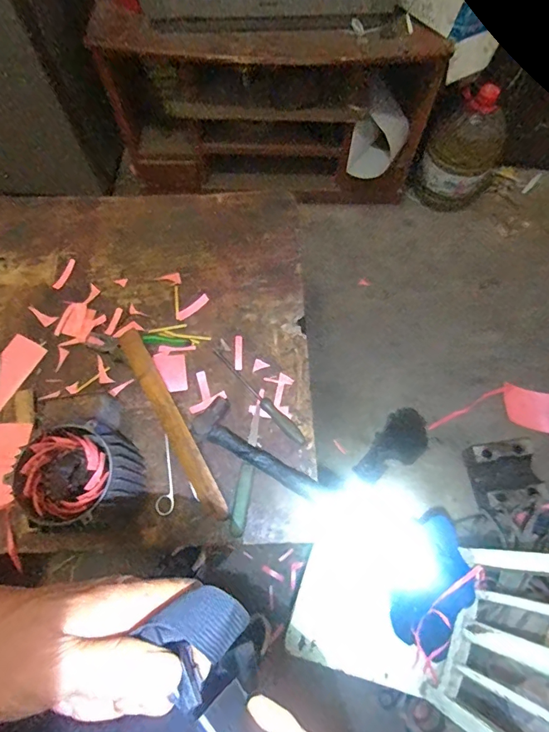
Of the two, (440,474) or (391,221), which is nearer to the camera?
(440,474)

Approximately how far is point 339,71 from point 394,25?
17.9 centimetres

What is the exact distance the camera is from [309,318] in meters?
1.524

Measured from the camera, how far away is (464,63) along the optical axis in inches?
49.09

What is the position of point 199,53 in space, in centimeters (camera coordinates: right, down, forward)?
(-21.8, -90.2, 128.6)

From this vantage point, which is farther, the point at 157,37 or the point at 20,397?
the point at 157,37

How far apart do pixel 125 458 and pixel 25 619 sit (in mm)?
457

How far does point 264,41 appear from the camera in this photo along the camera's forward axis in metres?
1.275

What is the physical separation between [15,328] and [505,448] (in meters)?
1.305

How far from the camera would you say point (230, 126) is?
1.489 meters

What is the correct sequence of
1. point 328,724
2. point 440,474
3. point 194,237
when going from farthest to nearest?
point 440,474 > point 328,724 > point 194,237

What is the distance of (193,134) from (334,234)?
0.592 metres

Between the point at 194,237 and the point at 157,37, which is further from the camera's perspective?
the point at 157,37

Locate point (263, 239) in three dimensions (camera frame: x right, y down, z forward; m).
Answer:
(-0.024, -0.268, 0.946)

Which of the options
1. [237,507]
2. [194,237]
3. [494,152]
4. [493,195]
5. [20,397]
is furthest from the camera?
[493,195]

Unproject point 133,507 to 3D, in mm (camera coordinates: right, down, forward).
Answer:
(-241, 241, 762)

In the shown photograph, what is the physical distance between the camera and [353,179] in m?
1.597

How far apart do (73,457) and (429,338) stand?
1.221m

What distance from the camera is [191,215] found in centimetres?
97.9

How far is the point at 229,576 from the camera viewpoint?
1261 millimetres

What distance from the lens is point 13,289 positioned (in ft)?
2.983

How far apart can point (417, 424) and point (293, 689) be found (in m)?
0.824

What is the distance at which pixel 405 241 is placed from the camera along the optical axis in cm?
166.3
